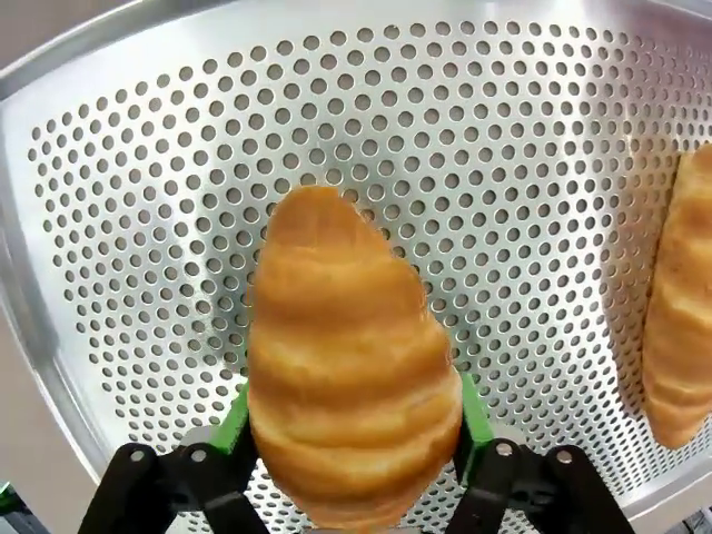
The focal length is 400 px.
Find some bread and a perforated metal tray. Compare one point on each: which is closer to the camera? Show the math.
Bread: pixel (354, 397), depth ≈ 9.4 cm
Perforated metal tray: pixel (507, 136), depth ≈ 11.9 cm
Comparison: 9.4 < 11.9
Closer: bread
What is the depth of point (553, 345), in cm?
14.6
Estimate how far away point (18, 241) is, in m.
0.118
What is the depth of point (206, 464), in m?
0.090
